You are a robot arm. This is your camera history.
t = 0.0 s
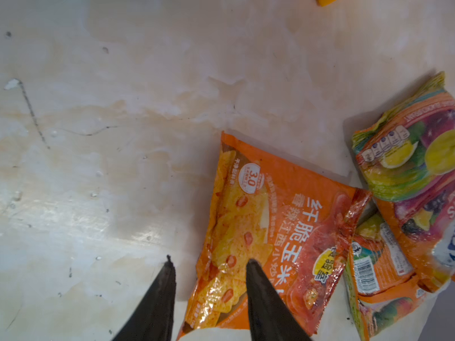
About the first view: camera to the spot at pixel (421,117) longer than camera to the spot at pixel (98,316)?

yes

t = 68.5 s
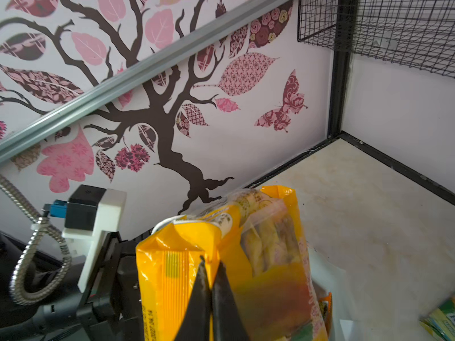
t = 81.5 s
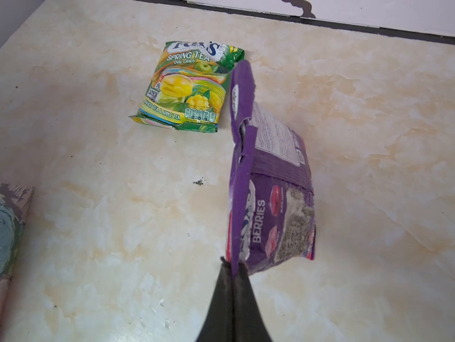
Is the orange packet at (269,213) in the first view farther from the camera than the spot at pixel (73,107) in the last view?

no

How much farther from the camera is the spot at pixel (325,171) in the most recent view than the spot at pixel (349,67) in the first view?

5.8 cm

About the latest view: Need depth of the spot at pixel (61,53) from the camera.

37.3 cm

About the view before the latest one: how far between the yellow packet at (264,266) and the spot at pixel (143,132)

44.2 cm

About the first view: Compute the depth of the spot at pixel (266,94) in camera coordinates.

14.1 cm

